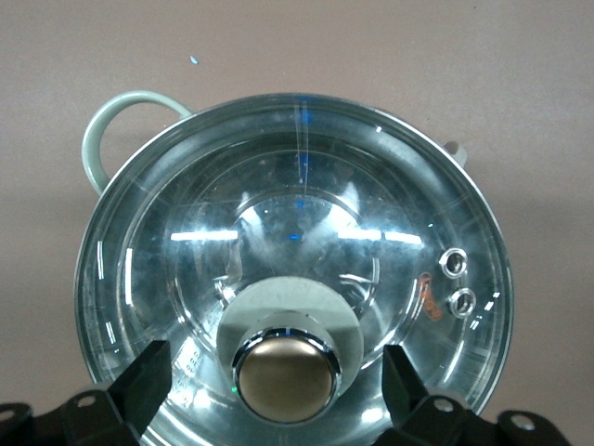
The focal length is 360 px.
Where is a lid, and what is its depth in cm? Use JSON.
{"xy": [303, 214], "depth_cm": 18.4}
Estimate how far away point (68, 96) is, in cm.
31.0
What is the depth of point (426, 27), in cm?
28.9
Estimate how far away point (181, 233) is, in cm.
19.4
